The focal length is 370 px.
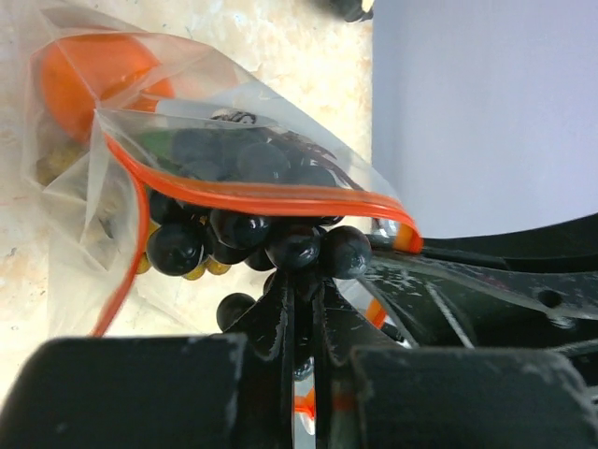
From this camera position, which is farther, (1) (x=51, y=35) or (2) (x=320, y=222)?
(1) (x=51, y=35)

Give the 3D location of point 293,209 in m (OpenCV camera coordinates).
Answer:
(-0.003, -0.005, 0.116)

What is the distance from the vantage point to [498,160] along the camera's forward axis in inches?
23.67

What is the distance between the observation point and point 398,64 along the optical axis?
0.65 metres

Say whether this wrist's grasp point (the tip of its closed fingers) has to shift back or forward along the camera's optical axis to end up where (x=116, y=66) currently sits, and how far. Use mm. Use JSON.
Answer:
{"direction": "forward", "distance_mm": 85}

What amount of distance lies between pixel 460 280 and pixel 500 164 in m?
0.54

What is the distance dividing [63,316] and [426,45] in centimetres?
63.5

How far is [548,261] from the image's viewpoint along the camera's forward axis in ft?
0.51

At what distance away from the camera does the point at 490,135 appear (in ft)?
1.96

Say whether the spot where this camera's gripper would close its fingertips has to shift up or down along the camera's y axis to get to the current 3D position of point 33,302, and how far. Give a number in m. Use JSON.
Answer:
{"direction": "down", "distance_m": 0.038}

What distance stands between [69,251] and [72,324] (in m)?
0.06

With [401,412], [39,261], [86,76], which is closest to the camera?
[401,412]

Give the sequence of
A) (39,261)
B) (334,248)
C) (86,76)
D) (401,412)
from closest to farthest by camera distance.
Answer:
(401,412), (334,248), (86,76), (39,261)

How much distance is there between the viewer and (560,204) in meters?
0.57

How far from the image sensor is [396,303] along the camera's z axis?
6.59 inches

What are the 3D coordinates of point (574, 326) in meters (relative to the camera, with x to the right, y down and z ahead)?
(0.111, 0.042, 0.148)

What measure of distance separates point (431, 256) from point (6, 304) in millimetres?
282

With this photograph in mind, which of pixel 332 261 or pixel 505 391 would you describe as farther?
pixel 332 261

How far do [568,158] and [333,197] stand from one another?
58.3 centimetres

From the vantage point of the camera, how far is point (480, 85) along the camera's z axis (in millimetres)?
583

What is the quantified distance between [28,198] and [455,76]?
1.994ft

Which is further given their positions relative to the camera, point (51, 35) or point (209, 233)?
point (51, 35)

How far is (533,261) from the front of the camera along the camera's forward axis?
0.513ft

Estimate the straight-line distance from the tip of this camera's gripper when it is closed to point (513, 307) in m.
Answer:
0.09

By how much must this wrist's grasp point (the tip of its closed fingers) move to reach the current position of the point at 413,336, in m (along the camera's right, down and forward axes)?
(0.052, 0.034, 0.026)

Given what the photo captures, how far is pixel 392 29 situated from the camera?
632 mm

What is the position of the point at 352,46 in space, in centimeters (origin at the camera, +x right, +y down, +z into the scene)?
(7.5, -27.4, 55.7)
